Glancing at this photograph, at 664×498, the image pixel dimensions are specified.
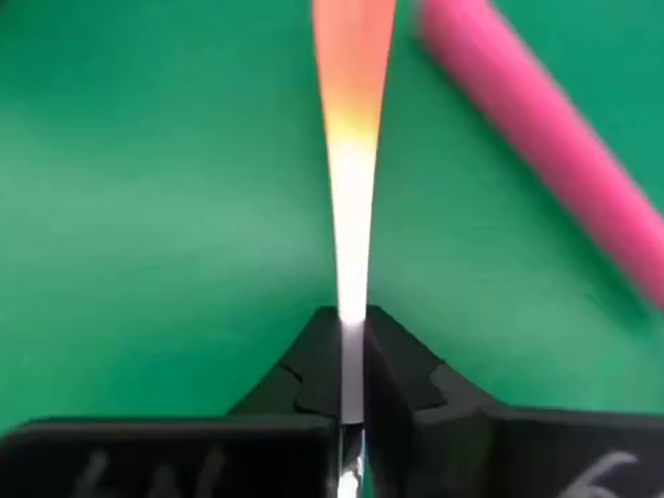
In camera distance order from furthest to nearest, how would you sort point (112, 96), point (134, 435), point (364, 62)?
1. point (112, 96)
2. point (364, 62)
3. point (134, 435)

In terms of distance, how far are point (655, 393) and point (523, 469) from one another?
11.0 centimetres

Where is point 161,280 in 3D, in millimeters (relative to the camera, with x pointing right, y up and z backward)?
(-47, -9, -120)

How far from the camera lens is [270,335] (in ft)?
0.394

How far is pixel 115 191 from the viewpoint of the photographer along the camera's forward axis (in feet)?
0.404

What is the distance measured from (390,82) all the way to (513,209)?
0.051 m

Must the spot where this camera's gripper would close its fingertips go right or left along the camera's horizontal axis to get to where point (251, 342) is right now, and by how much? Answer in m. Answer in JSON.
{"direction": "left", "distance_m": 0.024}

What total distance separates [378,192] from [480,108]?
0.038 metres

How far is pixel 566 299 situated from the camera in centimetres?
12.5

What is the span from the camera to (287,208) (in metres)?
0.125

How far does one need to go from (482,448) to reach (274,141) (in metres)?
0.102

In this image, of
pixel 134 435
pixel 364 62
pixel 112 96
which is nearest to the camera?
pixel 134 435

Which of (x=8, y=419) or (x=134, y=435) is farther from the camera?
(x=8, y=419)

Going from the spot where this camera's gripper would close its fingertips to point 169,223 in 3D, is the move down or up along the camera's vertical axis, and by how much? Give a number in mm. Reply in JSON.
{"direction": "up", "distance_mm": 27}

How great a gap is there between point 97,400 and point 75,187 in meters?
0.060

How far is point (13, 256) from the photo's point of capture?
0.390 ft

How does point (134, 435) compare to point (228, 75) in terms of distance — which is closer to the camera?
point (134, 435)

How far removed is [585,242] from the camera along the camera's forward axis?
128 mm

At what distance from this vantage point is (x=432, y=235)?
0.126 metres

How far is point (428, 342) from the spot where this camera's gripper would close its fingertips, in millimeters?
27

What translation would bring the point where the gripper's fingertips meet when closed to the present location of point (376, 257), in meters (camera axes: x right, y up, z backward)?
(0.010, 0.017, -0.015)

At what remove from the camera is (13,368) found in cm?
11.5

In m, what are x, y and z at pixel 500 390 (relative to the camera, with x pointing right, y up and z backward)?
(0.044, -0.038, -0.121)

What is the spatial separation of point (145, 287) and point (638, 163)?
142mm

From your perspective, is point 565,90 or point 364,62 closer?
point 364,62

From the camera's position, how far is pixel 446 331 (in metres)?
0.122

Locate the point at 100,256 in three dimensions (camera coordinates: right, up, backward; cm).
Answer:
(-6.5, -0.2, -12.0)
